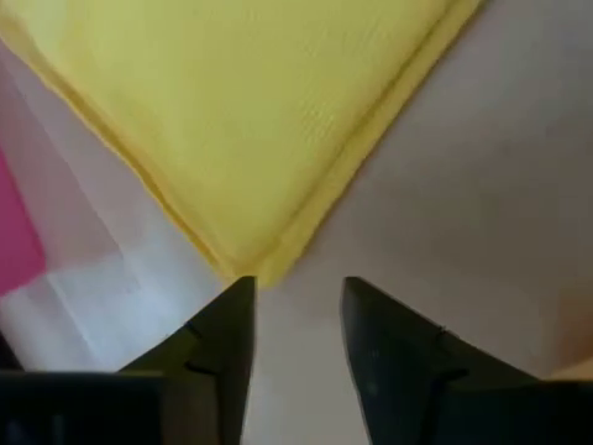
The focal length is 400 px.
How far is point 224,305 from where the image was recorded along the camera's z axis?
0.082 meters

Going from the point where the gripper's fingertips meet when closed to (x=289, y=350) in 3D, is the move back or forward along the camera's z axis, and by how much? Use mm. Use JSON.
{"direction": "forward", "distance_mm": 50}

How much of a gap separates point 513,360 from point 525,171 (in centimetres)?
5.4

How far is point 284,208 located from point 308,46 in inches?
1.99

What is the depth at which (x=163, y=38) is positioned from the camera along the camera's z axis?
13.6 cm

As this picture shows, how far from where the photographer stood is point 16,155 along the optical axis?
0.219 metres

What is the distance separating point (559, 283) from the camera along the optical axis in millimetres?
104

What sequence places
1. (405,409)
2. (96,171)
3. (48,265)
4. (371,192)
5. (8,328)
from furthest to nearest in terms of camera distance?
(8,328), (48,265), (96,171), (371,192), (405,409)

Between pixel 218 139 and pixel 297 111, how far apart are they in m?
0.033

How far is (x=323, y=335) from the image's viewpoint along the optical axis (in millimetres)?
148

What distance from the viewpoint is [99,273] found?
21.3 centimetres

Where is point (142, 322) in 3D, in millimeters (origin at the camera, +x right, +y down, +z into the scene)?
(-82, 53, 207)

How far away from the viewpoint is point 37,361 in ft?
0.999

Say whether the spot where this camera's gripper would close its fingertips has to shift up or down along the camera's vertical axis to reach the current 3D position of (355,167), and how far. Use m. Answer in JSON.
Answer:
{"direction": "up", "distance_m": 0.036}

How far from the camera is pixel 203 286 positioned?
17.3 centimetres

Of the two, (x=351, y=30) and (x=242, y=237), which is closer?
(x=351, y=30)

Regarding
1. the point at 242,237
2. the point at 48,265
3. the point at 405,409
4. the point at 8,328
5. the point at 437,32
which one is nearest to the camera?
the point at 405,409

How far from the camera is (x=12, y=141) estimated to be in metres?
0.217

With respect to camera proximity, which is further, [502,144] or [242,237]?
[242,237]

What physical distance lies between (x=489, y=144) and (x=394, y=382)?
0.062 meters

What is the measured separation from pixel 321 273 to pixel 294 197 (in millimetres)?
28

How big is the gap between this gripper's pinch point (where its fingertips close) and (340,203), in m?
0.033

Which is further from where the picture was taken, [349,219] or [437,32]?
[349,219]

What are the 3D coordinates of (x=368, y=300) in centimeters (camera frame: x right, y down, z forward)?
(1.5, 1.7, 8.8)

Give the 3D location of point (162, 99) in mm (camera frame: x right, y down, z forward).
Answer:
(-50, -46, 146)

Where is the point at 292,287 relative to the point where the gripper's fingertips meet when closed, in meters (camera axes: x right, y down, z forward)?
(-0.003, 0.004, 0.038)

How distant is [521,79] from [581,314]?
5.9 centimetres
